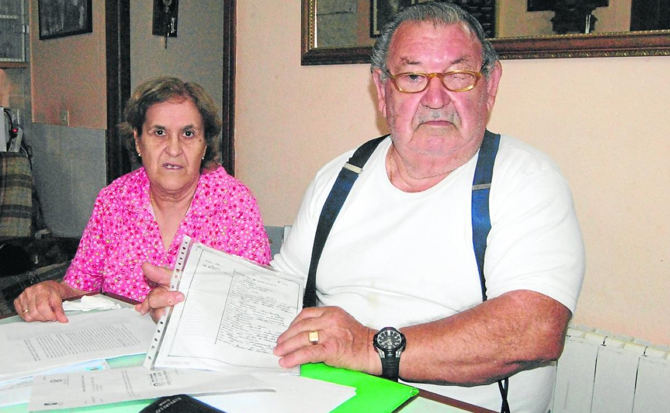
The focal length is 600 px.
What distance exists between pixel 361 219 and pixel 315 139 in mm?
920

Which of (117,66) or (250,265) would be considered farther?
(117,66)

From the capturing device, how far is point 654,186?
1563 millimetres

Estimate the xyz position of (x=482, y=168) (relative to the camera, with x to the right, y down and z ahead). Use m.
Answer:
(0.33, -0.08, 1.33)

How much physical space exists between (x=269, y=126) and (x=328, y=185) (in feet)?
3.24

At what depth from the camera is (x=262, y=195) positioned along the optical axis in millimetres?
2554

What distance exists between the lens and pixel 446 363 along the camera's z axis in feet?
3.66

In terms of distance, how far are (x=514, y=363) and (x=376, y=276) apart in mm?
385

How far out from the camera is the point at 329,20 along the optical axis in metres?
2.22

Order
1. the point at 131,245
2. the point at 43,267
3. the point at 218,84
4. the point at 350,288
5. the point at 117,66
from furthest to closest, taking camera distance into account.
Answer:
the point at 218,84
the point at 117,66
the point at 43,267
the point at 131,245
the point at 350,288

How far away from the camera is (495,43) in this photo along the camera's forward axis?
5.85 feet

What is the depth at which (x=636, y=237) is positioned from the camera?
1609mm

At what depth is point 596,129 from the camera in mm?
1645

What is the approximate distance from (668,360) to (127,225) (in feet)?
5.13

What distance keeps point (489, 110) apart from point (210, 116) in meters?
0.96

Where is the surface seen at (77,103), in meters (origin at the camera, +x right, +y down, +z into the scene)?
(-1.53, -0.61, 3.61)

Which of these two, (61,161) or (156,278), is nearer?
(156,278)

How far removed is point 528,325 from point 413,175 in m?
0.48

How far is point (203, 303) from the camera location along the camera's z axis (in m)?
1.07

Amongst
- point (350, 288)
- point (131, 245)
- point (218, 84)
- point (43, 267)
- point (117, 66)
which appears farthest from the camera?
point (218, 84)

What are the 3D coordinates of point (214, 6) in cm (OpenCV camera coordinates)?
(-75, -124, 375)

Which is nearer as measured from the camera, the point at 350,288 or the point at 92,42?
the point at 350,288

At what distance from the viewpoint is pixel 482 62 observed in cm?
140
